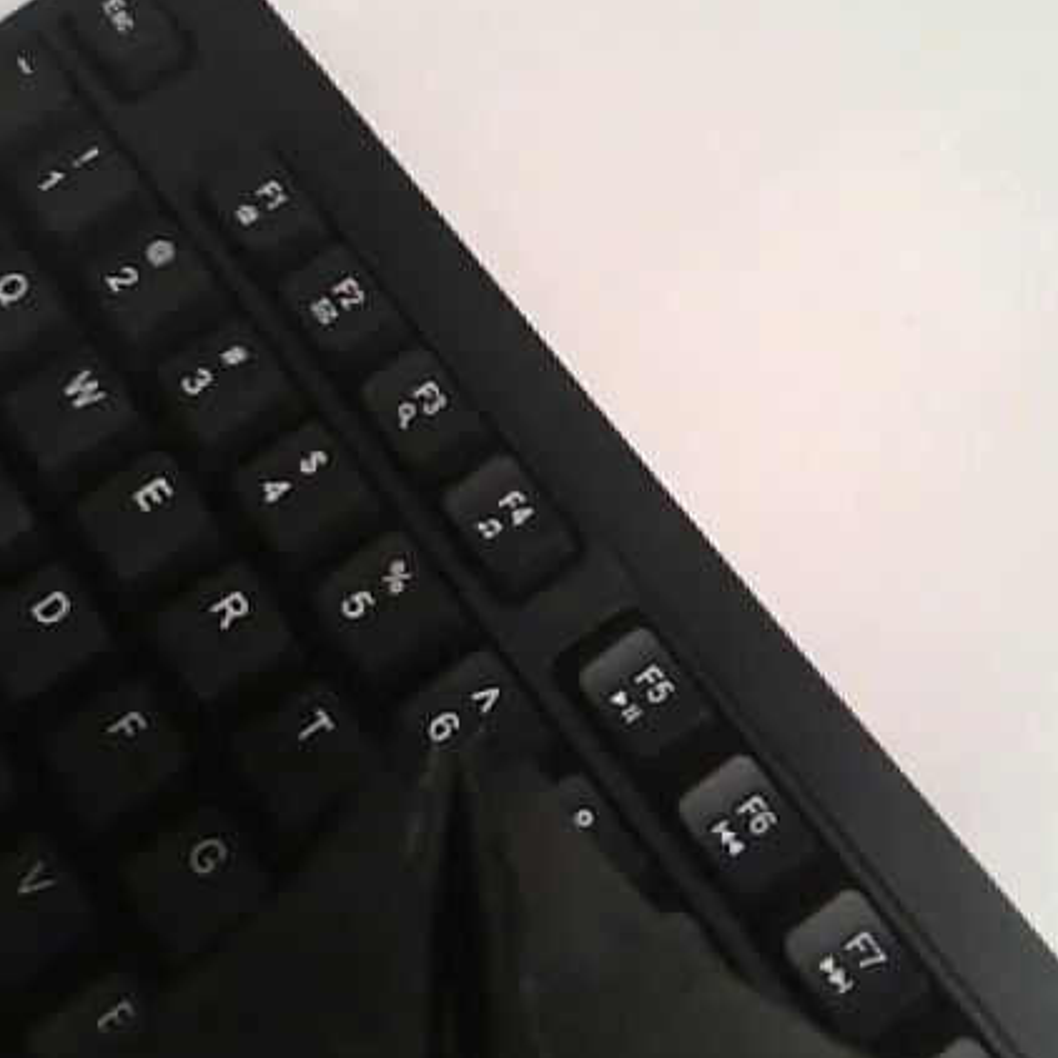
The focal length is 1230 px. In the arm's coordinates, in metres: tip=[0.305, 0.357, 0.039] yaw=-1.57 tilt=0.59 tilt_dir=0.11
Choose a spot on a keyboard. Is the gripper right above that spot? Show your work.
Keyboard: at (114, 472)
Going straight down, the gripper lands at: (461, 878)
Gap right in the picture ≈ -0.048 m
Gap up in the picture ≈ 0.053 m
Picture right, in the arm's axes = (cos(yaw), sin(yaw)) = (cos(-1.57), sin(-1.57)) = (0.001, -1.000)
Picture up, in the arm's axes = (-sin(yaw), cos(yaw)) = (1.000, 0.001)
Move = gap right × picture right + gap up × picture up = -0.048 × (0.001, -1.000) + 0.053 × (1.000, 0.001) = (0.053, 0.048) m
New position = tip + move = (0.305, 0.357) + (0.053, 0.048) = (0.358, 0.405) m
Distance to move = √(0.053² + 0.048²) = 0.072 m
Lined up (within 0.02 m)? 0.072 ≥ 0.02, so no
